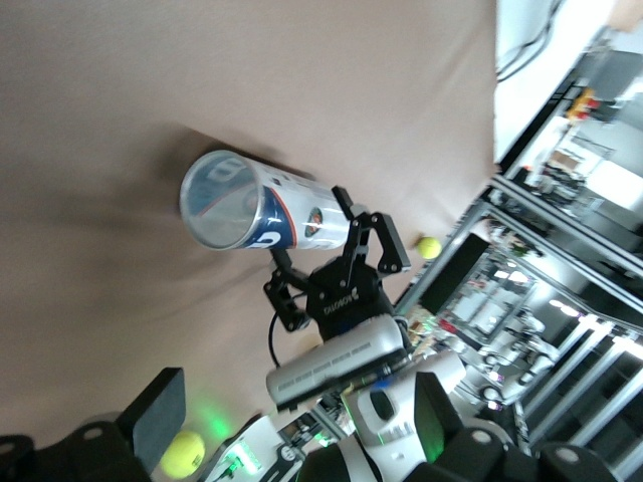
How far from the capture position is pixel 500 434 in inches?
9.46

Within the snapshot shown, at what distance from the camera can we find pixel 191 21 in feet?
0.770

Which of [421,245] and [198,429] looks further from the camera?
[421,245]

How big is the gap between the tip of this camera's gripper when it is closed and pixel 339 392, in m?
0.155

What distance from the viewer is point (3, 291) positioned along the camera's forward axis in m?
0.250

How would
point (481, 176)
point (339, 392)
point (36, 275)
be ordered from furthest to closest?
point (481, 176) > point (339, 392) > point (36, 275)

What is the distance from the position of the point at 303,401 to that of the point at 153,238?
180 millimetres

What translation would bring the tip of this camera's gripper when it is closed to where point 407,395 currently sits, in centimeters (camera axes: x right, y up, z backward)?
(7.0, -4.5, -11.4)

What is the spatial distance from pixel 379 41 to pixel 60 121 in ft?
1.005

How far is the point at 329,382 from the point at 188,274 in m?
0.191

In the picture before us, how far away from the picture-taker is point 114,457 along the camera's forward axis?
0.302ft

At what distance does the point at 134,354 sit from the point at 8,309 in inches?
6.40

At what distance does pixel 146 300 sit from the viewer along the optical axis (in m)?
0.367

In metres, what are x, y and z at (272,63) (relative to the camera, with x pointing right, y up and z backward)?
(-0.041, 0.143, -0.306)

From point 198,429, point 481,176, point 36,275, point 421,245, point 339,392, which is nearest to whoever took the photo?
point 36,275

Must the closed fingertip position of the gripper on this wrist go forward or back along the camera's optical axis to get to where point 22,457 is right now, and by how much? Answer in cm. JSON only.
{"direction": "back", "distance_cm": 6.9}

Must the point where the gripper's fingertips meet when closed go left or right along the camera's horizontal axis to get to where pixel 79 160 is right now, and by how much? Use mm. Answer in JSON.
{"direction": "left", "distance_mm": 139}

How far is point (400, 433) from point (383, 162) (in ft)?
1.354

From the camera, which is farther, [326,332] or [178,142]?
[326,332]

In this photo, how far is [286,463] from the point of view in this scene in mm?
928

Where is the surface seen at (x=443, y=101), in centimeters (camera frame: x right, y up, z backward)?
(19.4, 23.4, -63.3)

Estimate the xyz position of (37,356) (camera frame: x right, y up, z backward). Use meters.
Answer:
(-0.227, -0.088, -0.306)

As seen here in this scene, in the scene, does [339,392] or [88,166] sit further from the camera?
[339,392]

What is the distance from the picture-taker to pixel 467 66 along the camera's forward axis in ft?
2.022

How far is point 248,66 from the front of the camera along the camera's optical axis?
0.951ft

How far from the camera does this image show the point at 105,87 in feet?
0.725

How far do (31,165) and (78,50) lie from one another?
69 millimetres
